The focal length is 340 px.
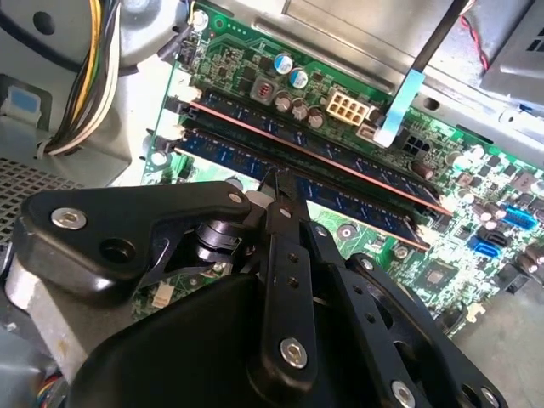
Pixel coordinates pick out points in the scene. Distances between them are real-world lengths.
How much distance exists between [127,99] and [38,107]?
4.9cm

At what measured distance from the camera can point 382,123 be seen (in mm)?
157

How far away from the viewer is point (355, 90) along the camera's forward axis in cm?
16.8

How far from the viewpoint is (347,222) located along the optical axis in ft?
0.67

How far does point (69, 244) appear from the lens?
0.06 metres

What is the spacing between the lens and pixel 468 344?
238 millimetres

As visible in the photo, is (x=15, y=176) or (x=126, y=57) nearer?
(x=15, y=176)

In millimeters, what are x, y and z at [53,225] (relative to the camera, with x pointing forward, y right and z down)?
(66, -43, 4)

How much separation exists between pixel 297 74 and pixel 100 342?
5.36 inches

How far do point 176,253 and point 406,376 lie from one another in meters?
0.07

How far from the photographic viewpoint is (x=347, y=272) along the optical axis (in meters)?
0.10

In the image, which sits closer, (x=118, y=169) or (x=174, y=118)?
(x=174, y=118)

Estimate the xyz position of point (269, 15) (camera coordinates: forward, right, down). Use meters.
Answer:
(0.160, -0.001, -0.090)

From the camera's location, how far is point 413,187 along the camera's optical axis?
176 mm

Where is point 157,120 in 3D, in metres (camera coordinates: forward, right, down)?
(0.179, -0.060, -0.044)

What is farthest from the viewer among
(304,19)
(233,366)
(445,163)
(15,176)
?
(445,163)

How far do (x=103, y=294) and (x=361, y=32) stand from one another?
16.8 cm

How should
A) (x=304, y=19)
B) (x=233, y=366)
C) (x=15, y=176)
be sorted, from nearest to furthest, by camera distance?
(x=233, y=366) → (x=15, y=176) → (x=304, y=19)

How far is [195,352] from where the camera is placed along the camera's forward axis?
0.201ft

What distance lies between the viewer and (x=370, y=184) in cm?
18.6

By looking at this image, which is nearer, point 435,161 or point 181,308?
point 181,308

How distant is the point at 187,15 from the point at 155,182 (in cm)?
8.8

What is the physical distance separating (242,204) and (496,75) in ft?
0.49
